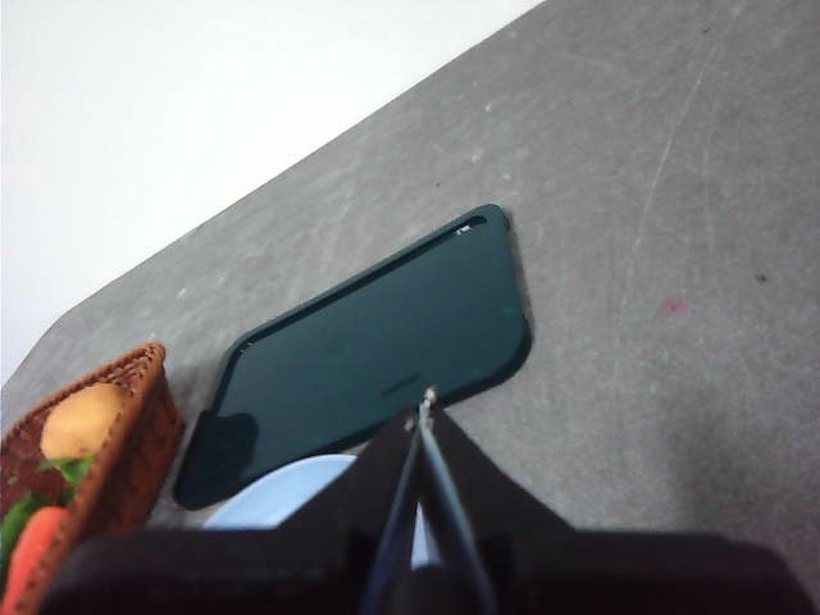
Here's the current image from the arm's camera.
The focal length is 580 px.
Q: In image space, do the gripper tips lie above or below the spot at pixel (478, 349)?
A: below
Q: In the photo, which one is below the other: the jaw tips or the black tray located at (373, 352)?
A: the jaw tips
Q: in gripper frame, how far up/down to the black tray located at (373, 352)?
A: down by 3.6 inches
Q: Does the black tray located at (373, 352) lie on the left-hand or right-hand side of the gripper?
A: left
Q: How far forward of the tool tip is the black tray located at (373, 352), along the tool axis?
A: 9.2 inches
